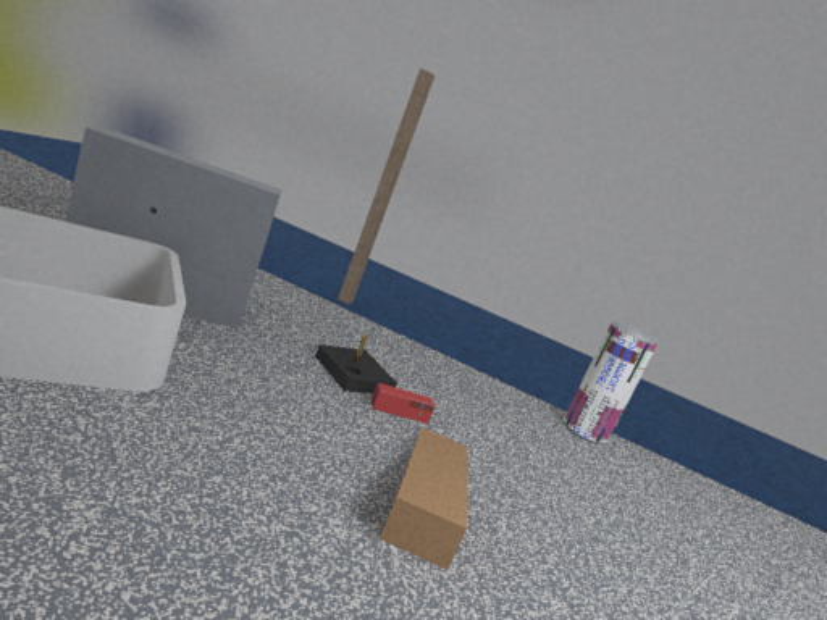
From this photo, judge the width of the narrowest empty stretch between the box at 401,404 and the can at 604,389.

7.8 in

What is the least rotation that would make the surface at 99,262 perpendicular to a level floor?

0°

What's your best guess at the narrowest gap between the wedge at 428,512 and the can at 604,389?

7.2 in

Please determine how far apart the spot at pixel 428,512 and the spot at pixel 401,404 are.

7.0 in

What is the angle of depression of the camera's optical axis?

14°

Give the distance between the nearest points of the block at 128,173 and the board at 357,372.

3.2 in

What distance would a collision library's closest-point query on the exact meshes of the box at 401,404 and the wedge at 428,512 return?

0.3 in

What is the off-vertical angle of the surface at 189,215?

0°

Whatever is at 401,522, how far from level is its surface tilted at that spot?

90°

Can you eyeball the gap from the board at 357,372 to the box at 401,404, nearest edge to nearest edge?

0.6 in

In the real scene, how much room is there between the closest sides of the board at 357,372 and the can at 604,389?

8.7 in

